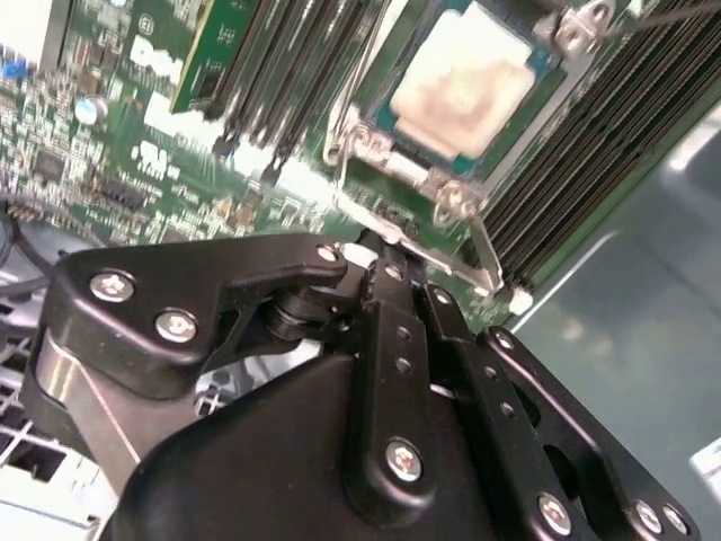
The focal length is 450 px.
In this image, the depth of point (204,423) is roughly 63 mm.
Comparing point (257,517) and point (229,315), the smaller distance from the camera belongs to point (257,517).
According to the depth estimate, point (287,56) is 163 mm from the camera.
